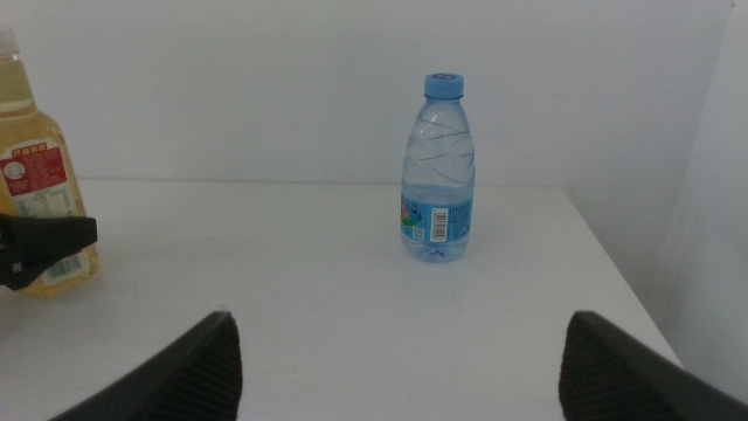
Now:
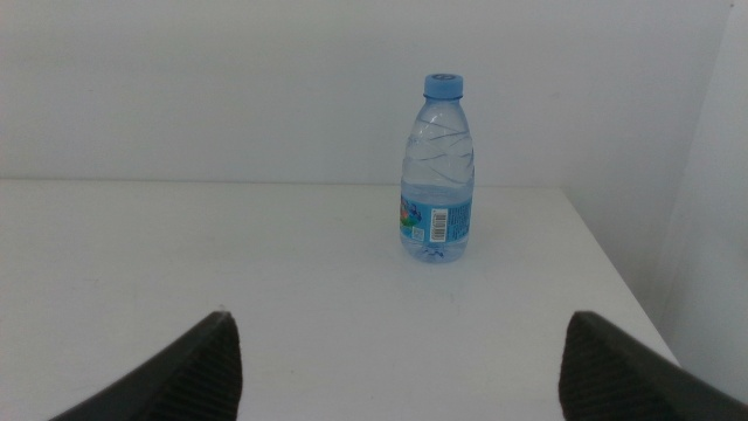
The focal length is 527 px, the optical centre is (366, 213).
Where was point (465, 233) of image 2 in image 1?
[466, 232]
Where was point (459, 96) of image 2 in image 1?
[460, 96]
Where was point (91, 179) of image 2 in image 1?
[92, 179]
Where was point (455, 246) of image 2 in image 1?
[455, 245]
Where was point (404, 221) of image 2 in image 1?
[405, 220]
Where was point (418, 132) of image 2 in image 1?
[419, 132]
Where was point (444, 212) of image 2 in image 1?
[445, 211]
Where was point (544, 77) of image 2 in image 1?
[545, 77]
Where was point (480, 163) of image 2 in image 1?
[481, 162]
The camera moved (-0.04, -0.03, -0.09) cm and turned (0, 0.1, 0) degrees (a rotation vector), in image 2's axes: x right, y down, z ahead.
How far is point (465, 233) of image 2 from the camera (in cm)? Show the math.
Match in image 1: (466, 232)
Lens distortion: small
Without the rotation = (466, 232) rotated by (0, -0.1, 0) degrees = (465, 232)
Parallax in y = 232 - 233 = -1 px, too small to triangulate
Estimated depth ~ 47.9 cm
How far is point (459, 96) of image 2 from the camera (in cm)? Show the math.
Match in image 1: (460, 96)
Lens distortion: small
Without the rotation = (460, 96) rotated by (0, -0.1, 0) degrees = (459, 96)
Parallax in x = 459 - 459 = 0 px, too small to triangulate
Estimated depth ~ 43.1 cm
